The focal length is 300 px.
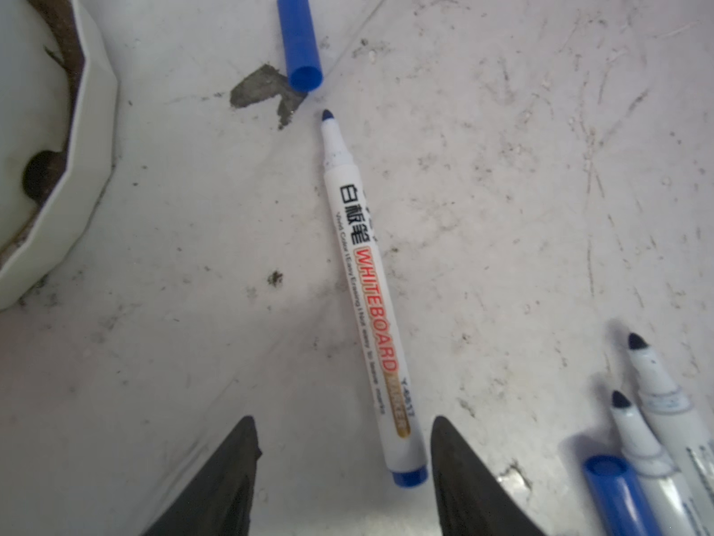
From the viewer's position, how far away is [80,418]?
0.11 meters

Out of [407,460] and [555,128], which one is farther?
[555,128]

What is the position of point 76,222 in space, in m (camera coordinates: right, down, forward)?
(-0.107, -0.016, 0.112)

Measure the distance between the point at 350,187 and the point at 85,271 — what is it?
0.361 ft

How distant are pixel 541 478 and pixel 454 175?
107mm

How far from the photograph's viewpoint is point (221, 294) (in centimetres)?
11.5

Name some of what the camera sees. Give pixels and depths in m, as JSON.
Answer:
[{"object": "desk", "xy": [552, 209], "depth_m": 0.119}, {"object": "pen", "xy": [364, 287], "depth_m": 0.105}, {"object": "blue cap", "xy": [300, 46], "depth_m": 0.113}]

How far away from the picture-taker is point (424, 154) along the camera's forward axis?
121mm

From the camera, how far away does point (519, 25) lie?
0.415 feet

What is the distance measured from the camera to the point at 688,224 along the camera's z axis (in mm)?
118

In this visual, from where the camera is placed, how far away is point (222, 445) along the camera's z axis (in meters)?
0.08

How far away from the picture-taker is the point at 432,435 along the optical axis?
0.312 ft

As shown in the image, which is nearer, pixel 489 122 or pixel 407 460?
pixel 407 460

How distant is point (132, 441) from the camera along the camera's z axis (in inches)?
4.33

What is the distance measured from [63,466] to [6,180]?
0.10 metres

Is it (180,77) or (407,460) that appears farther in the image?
(180,77)

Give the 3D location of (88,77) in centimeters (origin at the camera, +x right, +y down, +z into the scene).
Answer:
(-9.7, -6.4, 10.4)
